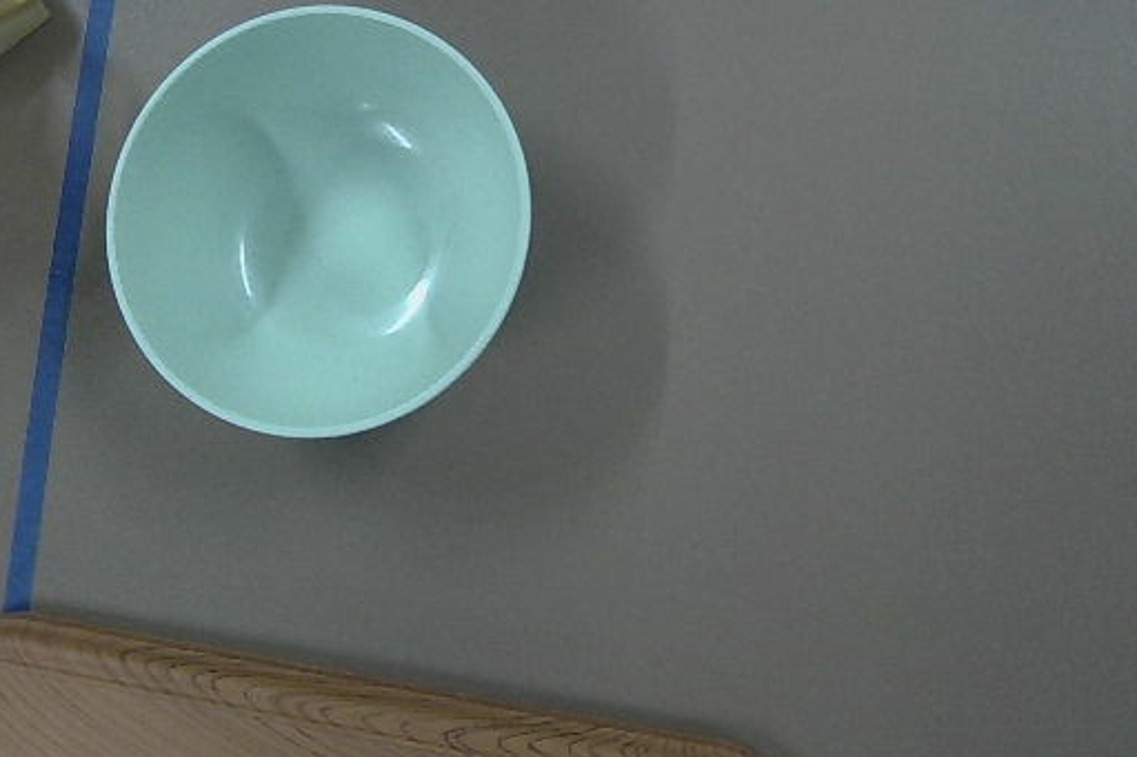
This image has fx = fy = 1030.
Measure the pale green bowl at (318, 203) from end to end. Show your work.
True size ≈ 13.4 cm
Edge pixels: (318, 7), (318, 436)
Apparent size = 436 - 7 = 429 px
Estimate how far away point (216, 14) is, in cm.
39.5
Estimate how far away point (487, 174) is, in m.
0.332
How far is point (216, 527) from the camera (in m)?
0.365
